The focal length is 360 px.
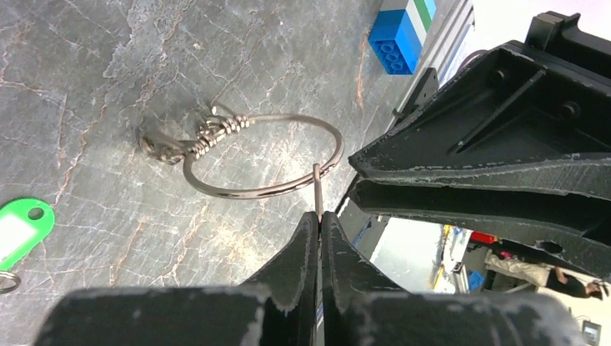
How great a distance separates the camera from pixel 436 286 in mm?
731

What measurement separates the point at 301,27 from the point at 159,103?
0.140 metres

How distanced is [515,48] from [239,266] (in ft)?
0.795

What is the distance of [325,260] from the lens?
94mm

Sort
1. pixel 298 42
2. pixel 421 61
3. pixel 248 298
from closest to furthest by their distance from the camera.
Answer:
pixel 248 298 < pixel 298 42 < pixel 421 61

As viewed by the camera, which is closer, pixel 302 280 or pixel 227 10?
pixel 302 280

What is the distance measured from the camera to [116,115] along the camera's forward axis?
201 mm

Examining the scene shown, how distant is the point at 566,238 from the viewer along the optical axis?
130mm

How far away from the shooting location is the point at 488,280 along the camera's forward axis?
4233mm

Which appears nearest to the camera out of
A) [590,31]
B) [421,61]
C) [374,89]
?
[374,89]

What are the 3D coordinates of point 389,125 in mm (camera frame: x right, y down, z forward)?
(108, -61, 456)

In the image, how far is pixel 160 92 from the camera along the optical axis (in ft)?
0.711

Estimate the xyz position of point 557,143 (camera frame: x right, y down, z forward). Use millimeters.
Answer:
(91, -11, 125)

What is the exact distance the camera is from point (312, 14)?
1.002ft

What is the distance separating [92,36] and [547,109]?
21.1cm

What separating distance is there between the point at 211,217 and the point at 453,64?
51.4 centimetres

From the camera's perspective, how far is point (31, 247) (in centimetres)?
17.8

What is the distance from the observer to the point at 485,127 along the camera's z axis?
0.427 ft

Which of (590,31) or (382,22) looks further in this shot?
(590,31)

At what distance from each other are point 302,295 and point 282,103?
246mm

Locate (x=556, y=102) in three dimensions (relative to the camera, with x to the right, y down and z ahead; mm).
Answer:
(94, -26, 130)

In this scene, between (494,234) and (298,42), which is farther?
(298,42)

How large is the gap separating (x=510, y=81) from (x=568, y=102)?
2.4 centimetres
